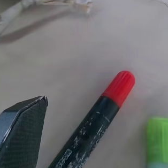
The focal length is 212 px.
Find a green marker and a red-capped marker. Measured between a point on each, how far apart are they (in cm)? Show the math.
Green marker: pixel (164, 160), depth ≈ 14.4 cm
Red-capped marker: pixel (89, 132), depth ≈ 13.6 cm
Gap in the image plane ≈ 5.5 cm
Depth gap = 14.4 - 13.6 = 0.8 cm
Distance = sqrt(gap in the image plane^2 + depth gap^2) = sqrt(5.5^2 + 0.8^2) = 5.6 cm
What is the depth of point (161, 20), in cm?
22.9
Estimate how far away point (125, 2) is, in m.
0.226
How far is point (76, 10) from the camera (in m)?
0.196
